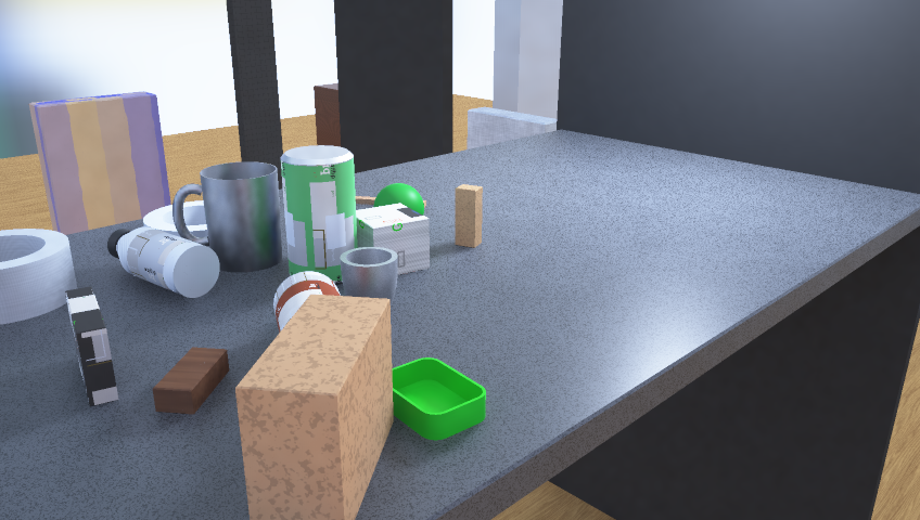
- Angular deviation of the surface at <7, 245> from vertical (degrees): 0 degrees
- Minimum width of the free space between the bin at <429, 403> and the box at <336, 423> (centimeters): 0.5cm
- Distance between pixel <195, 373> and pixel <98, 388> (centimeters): 6.4cm
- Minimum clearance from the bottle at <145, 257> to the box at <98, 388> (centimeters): 9.3cm
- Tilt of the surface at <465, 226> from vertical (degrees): 0 degrees
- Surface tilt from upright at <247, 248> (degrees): 2 degrees
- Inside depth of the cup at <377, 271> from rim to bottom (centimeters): 4.3cm
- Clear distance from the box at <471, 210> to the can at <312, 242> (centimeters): 12.2cm
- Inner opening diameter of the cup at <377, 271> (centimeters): 3.9cm
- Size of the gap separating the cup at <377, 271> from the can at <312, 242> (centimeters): 3.2cm
